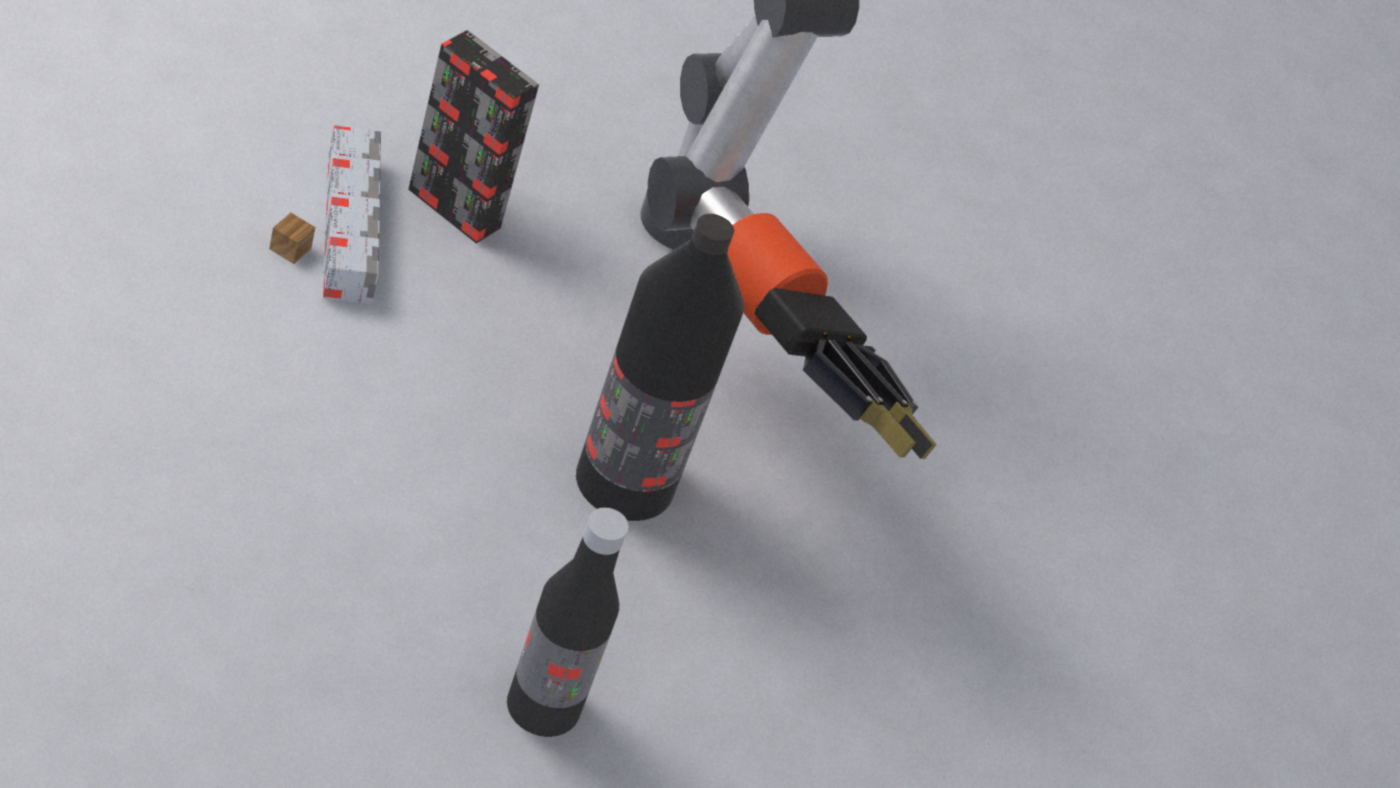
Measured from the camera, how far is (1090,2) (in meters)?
2.788

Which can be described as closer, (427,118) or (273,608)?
(273,608)

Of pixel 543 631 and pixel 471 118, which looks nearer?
pixel 543 631

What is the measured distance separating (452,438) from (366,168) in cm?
29.7

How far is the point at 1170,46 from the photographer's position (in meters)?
2.770

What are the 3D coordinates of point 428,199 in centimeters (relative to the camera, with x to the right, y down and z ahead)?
(-25.3, -18.1, 228.8)

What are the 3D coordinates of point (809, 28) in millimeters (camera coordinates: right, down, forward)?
(92, -307, 2063)

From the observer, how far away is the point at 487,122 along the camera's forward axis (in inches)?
85.97

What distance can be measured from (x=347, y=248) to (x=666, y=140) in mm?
407

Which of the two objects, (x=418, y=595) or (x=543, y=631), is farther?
(x=418, y=595)

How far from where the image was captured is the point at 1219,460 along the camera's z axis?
2.332 m

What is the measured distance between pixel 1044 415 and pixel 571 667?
0.648m

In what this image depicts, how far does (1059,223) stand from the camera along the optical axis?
2.509 m

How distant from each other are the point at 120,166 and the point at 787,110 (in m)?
0.688

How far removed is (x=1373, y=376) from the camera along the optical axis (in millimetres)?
2472

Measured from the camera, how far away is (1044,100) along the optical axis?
264.3 cm

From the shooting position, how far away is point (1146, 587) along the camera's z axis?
219.7 centimetres
